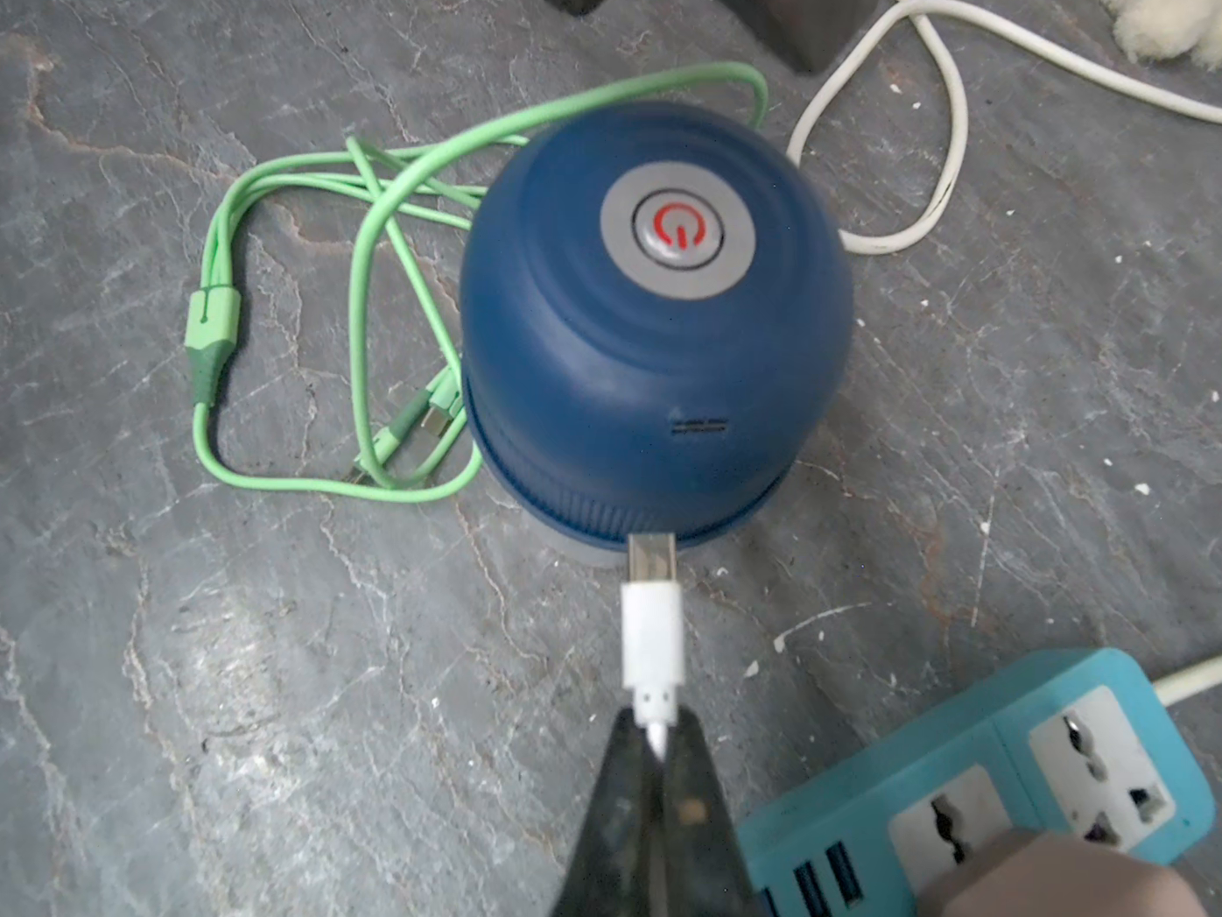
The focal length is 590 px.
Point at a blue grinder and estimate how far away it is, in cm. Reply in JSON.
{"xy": [649, 312], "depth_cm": 10.2}
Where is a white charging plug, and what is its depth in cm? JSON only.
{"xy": [652, 630], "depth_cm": 8.7}
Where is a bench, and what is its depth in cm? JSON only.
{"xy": [130, 647], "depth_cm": 16.6}
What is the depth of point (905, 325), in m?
0.252
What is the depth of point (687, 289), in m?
0.105
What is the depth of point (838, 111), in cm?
29.7
